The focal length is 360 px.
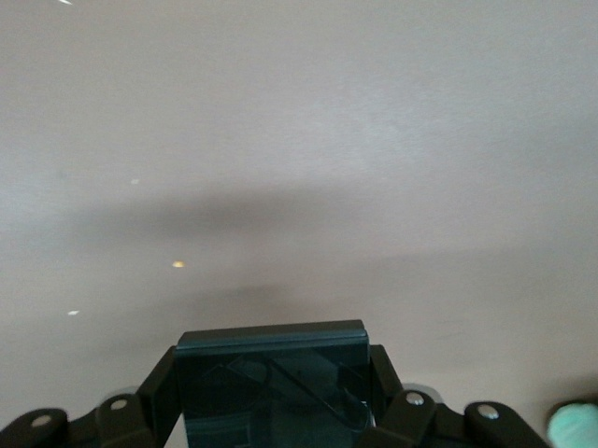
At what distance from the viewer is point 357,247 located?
0.246 meters

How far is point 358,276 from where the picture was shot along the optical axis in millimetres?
249

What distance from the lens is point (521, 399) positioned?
26.2cm

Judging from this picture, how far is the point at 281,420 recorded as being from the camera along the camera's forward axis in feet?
0.443

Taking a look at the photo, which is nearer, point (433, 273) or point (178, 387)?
point (178, 387)

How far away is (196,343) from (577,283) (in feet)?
0.847

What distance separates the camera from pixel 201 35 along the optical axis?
22.4 centimetres

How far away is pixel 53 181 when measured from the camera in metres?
0.238

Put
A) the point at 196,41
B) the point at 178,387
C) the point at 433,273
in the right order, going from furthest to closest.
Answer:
1. the point at 433,273
2. the point at 196,41
3. the point at 178,387

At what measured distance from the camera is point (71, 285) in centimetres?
24.9

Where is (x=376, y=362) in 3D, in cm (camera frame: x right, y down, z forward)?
(2.8, 5.2, 13.6)

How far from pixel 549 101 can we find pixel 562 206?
7.0 cm

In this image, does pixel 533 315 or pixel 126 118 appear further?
pixel 533 315

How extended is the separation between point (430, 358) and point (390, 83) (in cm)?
19.2

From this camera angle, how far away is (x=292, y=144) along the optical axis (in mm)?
235

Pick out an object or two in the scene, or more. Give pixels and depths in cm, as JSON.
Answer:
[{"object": "phone", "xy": [271, 374], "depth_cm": 13.3}]

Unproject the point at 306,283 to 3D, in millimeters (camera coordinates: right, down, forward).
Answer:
(4, 40, 250)

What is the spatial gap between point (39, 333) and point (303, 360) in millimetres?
224
